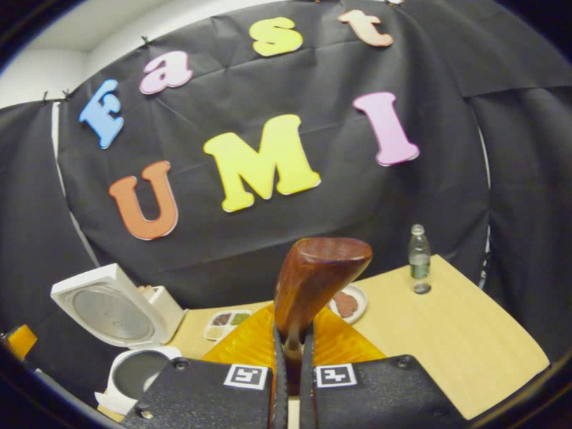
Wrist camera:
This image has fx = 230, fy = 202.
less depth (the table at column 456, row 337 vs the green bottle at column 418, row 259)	table
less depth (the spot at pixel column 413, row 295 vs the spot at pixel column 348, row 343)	spot at pixel column 348, row 343
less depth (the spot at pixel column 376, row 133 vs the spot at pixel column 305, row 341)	spot at pixel column 305, row 341
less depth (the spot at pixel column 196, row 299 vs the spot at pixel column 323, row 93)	spot at pixel column 323, row 93
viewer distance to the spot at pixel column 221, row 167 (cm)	75.2
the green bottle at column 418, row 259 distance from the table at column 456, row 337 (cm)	25.6
